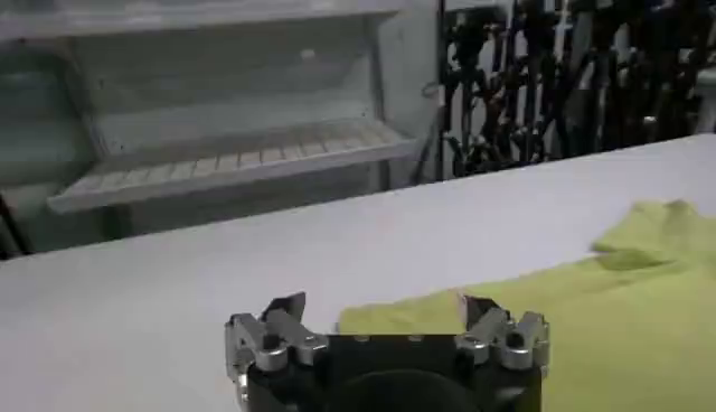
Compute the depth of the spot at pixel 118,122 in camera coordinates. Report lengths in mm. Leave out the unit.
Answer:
1136
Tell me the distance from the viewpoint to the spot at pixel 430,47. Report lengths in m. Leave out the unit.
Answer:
1.293
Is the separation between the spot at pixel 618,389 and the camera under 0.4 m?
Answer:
yes
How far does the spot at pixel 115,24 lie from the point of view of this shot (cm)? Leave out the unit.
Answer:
74.4
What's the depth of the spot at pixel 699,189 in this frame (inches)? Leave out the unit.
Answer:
19.1
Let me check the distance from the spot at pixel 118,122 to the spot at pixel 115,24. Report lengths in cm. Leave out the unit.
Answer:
47.8
